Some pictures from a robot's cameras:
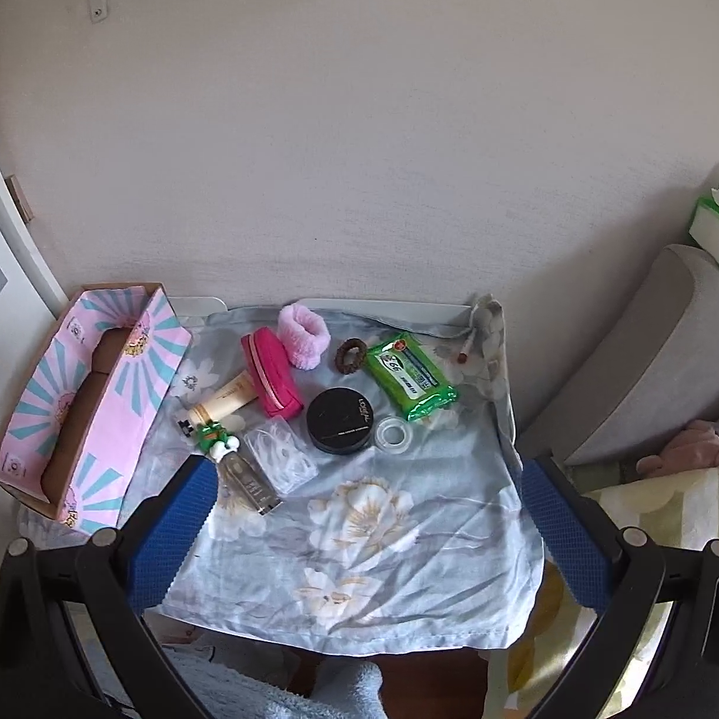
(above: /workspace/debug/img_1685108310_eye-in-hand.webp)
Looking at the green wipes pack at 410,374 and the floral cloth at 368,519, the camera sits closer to the floral cloth.
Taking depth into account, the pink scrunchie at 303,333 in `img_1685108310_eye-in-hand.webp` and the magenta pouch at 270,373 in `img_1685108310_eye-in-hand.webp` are 0.07 meters apart.
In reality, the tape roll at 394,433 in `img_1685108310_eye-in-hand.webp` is 0.04 meters wide.
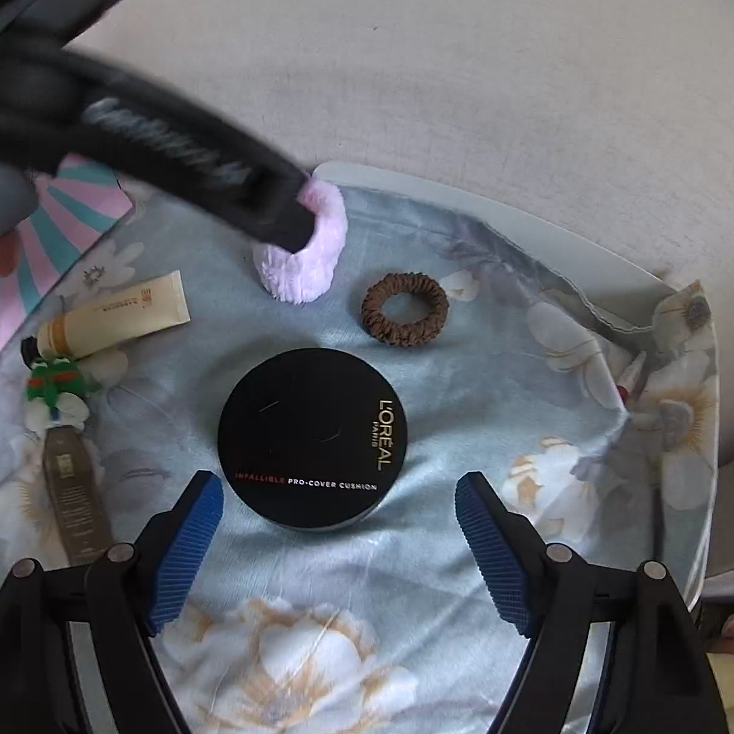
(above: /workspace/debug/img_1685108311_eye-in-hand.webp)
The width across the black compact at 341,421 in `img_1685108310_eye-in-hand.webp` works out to 0.07 meters.
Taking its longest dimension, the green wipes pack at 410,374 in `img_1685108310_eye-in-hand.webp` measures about 0.10 meters.
